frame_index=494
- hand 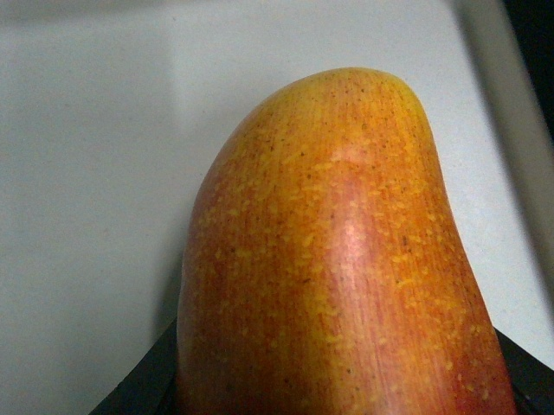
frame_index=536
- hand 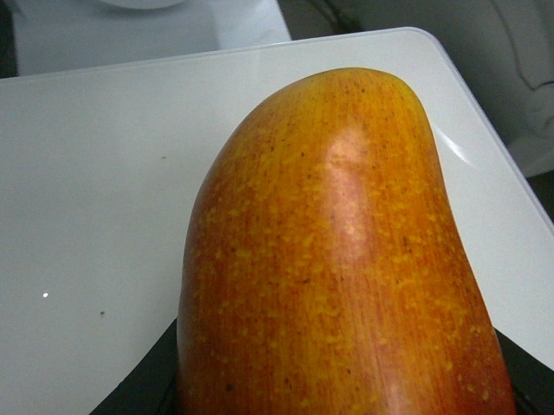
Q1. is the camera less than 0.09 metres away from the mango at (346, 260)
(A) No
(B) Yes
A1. (B)

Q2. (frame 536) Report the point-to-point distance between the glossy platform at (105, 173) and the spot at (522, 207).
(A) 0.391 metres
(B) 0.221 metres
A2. (B)

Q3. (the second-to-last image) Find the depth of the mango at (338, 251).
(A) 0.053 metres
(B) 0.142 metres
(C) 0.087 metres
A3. (A)

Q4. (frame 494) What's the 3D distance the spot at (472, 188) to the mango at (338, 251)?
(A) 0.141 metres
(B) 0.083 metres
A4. (B)

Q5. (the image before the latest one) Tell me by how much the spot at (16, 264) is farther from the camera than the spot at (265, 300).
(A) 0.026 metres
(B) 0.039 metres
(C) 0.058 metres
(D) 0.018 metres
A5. (C)

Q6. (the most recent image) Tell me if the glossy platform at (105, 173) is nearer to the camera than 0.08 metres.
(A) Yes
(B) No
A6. (B)

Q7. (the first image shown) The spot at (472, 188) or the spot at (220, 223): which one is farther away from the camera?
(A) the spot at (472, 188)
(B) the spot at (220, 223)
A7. (A)

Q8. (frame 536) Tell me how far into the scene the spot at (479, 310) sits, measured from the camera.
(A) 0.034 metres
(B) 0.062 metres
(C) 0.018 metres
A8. (B)

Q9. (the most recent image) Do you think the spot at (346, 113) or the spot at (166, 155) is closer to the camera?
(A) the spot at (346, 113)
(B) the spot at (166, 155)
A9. (A)

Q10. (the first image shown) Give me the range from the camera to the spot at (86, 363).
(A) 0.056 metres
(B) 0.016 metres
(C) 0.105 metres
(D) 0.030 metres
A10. (C)

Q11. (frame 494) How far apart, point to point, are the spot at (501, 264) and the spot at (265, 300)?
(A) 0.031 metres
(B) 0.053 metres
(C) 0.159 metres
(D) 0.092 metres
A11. (D)

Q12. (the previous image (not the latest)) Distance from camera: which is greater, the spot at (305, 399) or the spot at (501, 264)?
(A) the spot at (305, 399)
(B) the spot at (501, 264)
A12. (B)

